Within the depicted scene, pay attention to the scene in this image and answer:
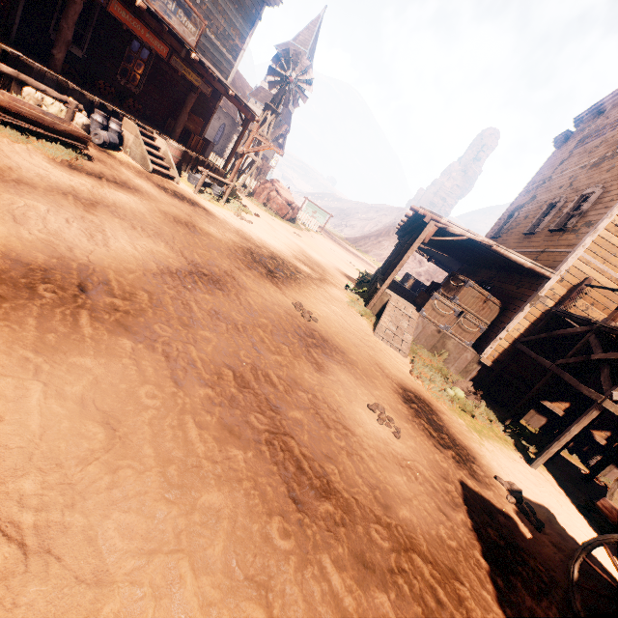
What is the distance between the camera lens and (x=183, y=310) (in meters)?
3.83

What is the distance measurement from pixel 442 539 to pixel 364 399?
193cm

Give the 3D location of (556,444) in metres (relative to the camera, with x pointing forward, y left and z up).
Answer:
(6.30, -5.05, -2.77)

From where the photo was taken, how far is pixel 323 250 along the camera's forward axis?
20.0 m

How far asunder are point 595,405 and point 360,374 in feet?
15.8

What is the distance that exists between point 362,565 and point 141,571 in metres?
1.53

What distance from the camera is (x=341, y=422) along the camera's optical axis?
3.72 m

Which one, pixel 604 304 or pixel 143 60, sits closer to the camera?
pixel 604 304

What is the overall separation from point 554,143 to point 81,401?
23105 mm

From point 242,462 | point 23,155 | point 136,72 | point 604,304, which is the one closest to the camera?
point 242,462

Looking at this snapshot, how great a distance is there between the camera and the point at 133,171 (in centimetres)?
843

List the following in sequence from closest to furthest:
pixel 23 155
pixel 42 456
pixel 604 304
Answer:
pixel 42 456 < pixel 23 155 < pixel 604 304

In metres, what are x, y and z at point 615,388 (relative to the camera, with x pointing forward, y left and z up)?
(5.92, -5.87, -1.53)

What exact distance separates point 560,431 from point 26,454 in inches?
496

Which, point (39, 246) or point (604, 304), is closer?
point (39, 246)

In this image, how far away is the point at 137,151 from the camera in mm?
9539

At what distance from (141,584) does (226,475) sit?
80 centimetres

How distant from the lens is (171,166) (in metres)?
10.5

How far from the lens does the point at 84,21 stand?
30.1ft

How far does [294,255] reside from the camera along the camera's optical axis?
12.2m

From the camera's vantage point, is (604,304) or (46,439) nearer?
(46,439)

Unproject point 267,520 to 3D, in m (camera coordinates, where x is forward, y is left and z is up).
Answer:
(2.12, 0.28, -1.45)

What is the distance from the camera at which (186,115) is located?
1132 cm
